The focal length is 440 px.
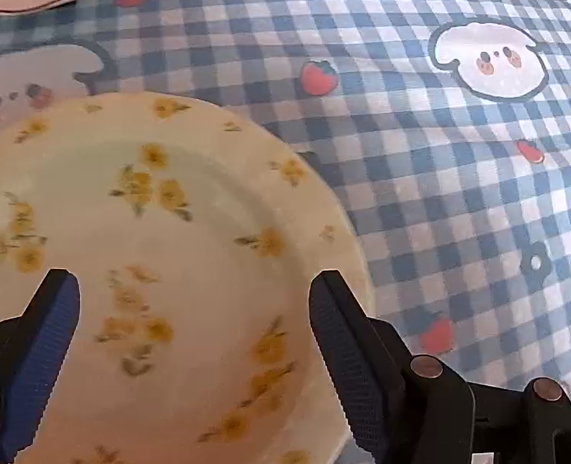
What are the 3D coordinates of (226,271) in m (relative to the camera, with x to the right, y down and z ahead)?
(-0.026, 0.018, 0.200)

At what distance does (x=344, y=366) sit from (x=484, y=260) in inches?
7.07

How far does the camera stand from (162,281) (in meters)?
0.197

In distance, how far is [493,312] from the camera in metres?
0.233

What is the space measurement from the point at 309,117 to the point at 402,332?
12.9 centimetres

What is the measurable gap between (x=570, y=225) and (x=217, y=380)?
9.67 inches

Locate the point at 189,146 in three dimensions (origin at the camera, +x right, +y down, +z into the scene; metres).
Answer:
(-0.041, -0.037, 0.185)

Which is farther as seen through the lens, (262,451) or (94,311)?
(94,311)

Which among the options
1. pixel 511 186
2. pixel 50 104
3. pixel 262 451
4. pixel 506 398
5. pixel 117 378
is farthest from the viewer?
pixel 511 186

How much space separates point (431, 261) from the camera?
0.235m

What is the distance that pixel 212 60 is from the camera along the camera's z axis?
0.809 feet

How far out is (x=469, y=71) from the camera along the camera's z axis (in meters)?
0.284

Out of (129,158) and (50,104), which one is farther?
(50,104)

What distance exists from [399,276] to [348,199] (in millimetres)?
50

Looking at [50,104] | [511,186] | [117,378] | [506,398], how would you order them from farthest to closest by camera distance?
[511,186] → [50,104] → [117,378] → [506,398]

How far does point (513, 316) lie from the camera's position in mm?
234

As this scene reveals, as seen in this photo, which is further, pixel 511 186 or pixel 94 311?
pixel 511 186

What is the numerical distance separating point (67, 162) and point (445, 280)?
201 millimetres

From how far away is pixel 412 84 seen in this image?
26.8 cm

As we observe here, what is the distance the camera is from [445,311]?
0.228m

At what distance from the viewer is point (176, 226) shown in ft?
0.657

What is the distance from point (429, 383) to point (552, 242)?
231mm

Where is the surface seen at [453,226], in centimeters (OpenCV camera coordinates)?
(9.8, 0.0, 24.4)
